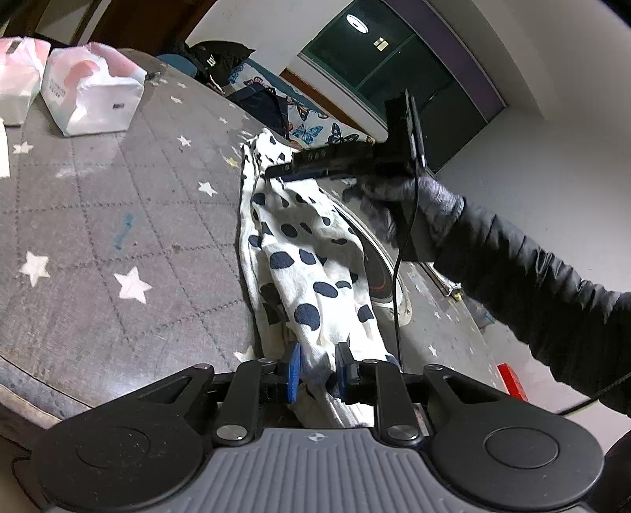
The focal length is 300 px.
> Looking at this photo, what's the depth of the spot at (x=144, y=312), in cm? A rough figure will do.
Approximately 17 centimeters.
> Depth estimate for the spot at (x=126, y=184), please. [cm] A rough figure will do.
Approximately 22 centimeters.
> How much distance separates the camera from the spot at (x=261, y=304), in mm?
Approximately 239 millimeters.
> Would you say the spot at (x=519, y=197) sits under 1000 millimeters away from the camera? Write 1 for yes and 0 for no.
0
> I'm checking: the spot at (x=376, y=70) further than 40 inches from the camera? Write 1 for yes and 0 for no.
1
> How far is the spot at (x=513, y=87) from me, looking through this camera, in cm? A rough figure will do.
Approximately 209 centimeters.
